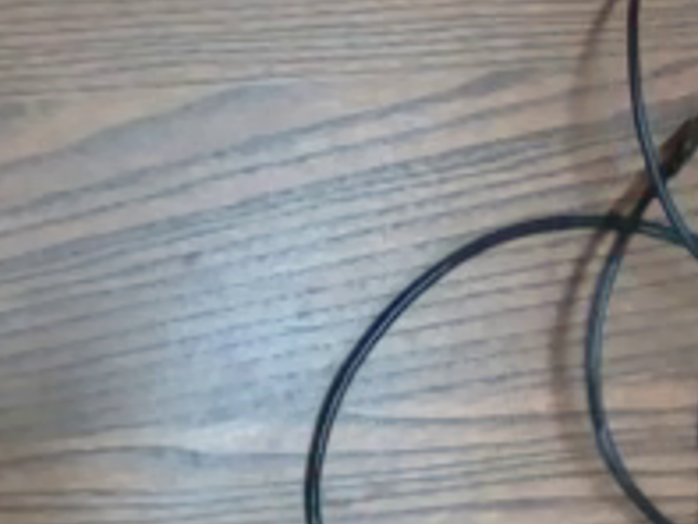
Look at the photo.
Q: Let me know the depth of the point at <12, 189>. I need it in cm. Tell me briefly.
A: The point at <12, 189> lies at roughly 40cm from the camera.
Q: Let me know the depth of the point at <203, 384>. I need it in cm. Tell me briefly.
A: The point at <203, 384> lies at roughly 40cm from the camera.
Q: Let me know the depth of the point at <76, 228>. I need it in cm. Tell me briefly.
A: The point at <76, 228> lies at roughly 40cm from the camera.
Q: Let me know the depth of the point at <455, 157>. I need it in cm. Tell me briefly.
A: The point at <455, 157> lies at roughly 43cm from the camera.
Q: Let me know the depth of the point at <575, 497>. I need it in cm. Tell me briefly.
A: The point at <575, 497> lies at roughly 42cm from the camera.
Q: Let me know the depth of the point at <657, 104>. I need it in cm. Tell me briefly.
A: The point at <657, 104> lies at roughly 45cm from the camera.
